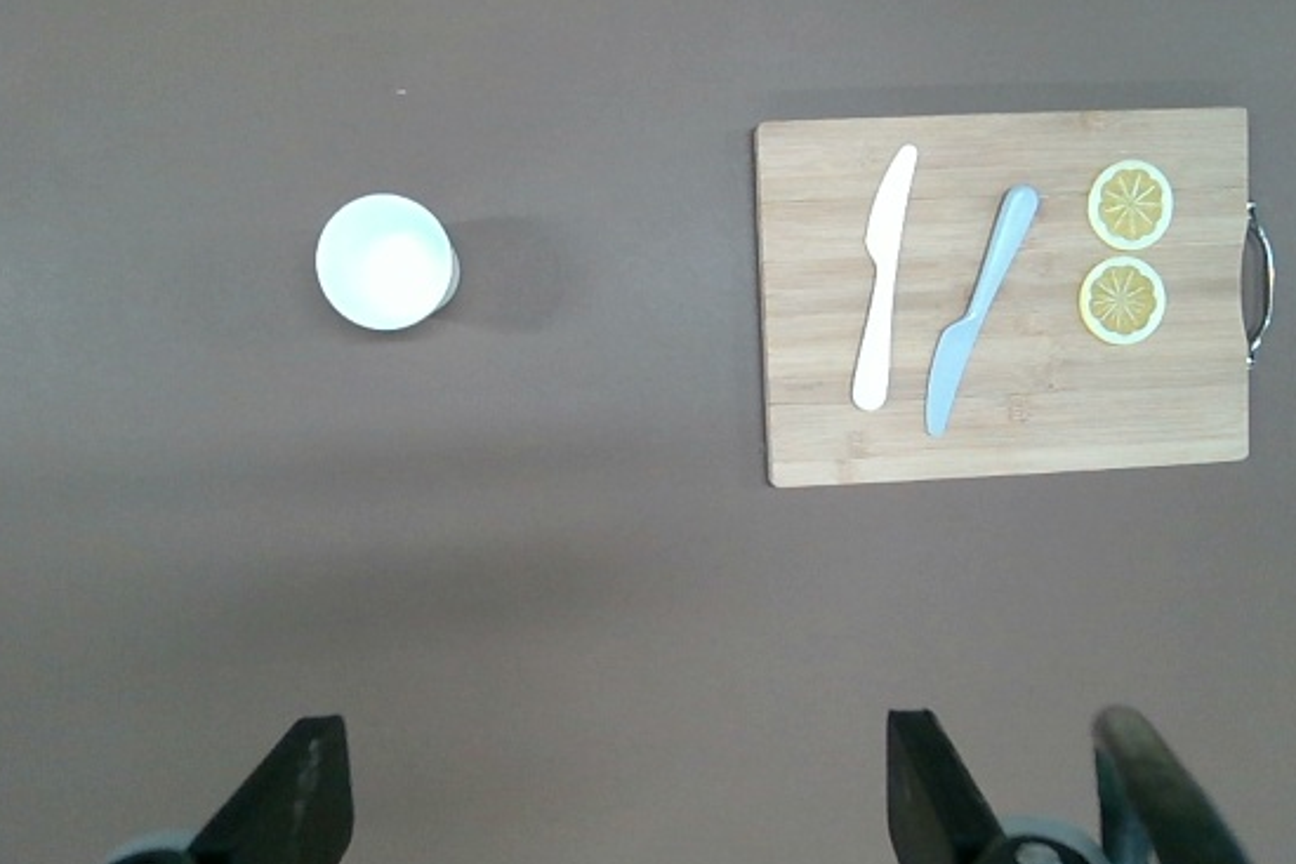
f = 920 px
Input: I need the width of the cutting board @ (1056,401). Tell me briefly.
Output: The cutting board @ (1056,401) is approximately 12.7 inches in width.
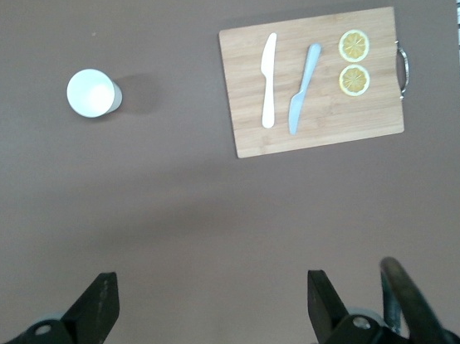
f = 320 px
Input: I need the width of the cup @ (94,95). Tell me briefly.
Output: The cup @ (94,95) is approximately 3.2 inches in width.
